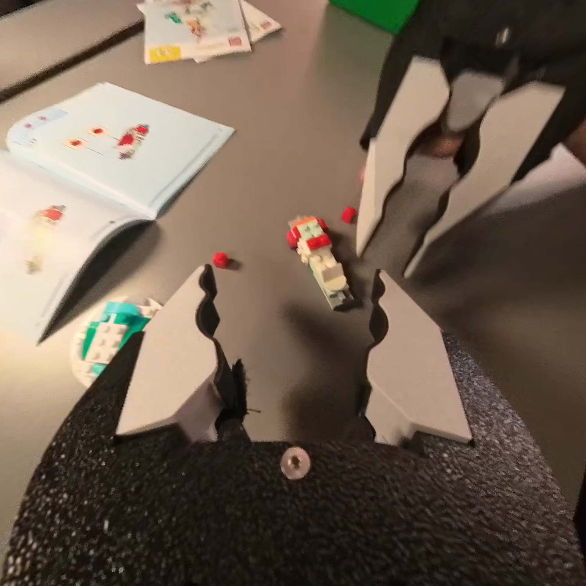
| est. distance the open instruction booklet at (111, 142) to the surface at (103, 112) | 5.1 cm |
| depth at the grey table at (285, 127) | 25.3 cm |
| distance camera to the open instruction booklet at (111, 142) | 23.6 cm |
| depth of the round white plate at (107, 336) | 15.3 cm |
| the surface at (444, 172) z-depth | 23.0 cm |
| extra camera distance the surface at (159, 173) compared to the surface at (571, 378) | 6.4 cm |
